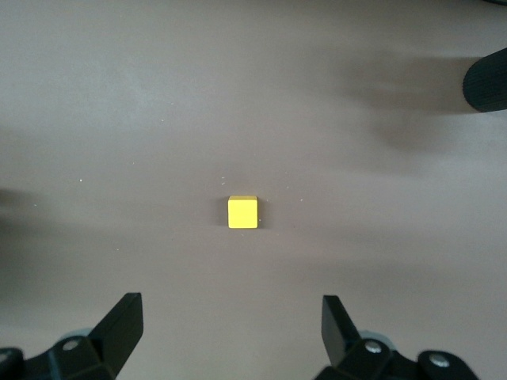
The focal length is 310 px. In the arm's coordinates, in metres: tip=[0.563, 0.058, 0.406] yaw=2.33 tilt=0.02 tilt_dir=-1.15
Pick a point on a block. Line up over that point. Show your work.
Block: pixel (242, 206)
Spot straight below the gripper: (251, 203)
Offset right in the image ~ -0.015 m
Offset up in the image ~ -0.005 m
Image right, in the arm's axes = (cos(yaw), sin(yaw)) = (cos(2.33), sin(2.33)) = (-0.688, 0.725)
Image up, in the arm's axes = (-sin(yaw), cos(yaw)) = (-0.725, -0.688)
Move = offset right * image right + offset up * image up = -0.015 * (-0.688, 0.725) + (-0.005) * (-0.725, -0.688) = (0.014, -0.007) m
Target = tip + move = (0.563, 0.058) + (0.014, -0.007) = (0.577, 0.051) m
Length of the move = sqrt(0.014**2 + (-0.007)**2) = 0.016 m
Lined up to begin with (within 0.02 m)? 0.016 < 0.02, so yes
